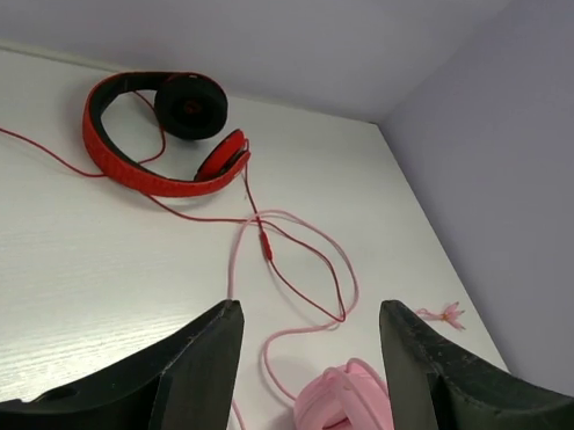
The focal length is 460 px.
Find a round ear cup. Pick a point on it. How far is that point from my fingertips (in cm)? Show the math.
Where the fingertips would meet: at (309, 307), depth ≈ 14.9 cm
Round ear cup: at (190, 103), depth ≈ 56.9 cm
Ahead = object depth - fingertip depth = 56.9 - 14.9 = 42.0 cm
Right of the fingertips ≈ -16.6 cm
Down from the fingertips ≈ -21.1 cm
Straight-line distance = √(ahead² + right² + down²) = √(42.0² + (-16.6)² + (-21.1)²) = 49.8 cm
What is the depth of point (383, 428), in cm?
39.3
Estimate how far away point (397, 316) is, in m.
0.123
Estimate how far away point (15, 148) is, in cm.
44.6
